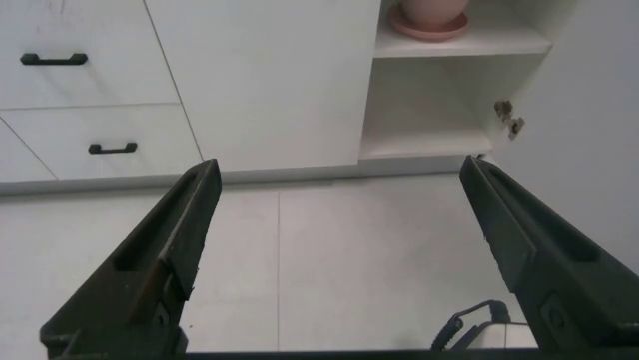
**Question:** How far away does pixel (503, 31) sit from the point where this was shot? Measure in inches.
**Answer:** 27.5in.

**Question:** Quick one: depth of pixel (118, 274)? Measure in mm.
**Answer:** 76mm.

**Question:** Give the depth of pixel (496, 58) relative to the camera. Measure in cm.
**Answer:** 82.3cm.

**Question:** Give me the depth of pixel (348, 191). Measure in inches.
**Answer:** 37.3in.

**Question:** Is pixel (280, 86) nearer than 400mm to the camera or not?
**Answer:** No.

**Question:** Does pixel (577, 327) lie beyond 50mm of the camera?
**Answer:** Yes.

